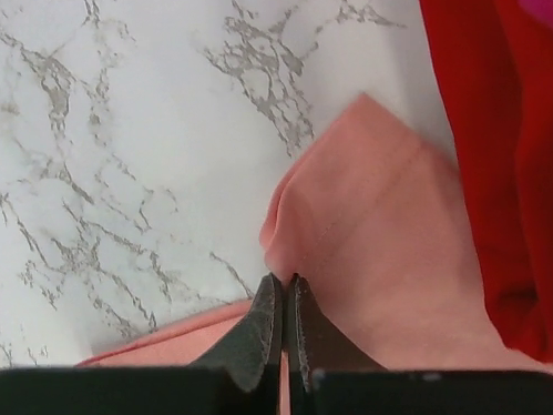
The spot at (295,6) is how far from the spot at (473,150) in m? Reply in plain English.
Straight-line distance, the spot at (473,150) to the spot at (295,6): 0.079 m.
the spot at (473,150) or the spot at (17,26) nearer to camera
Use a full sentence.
Depth-wise, of the spot at (473,150) and the spot at (17,26), the nearer is the spot at (473,150).
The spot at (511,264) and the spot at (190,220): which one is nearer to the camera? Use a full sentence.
In the comparison between the spot at (511,264) and the spot at (190,220), the closer to the camera is the spot at (511,264).
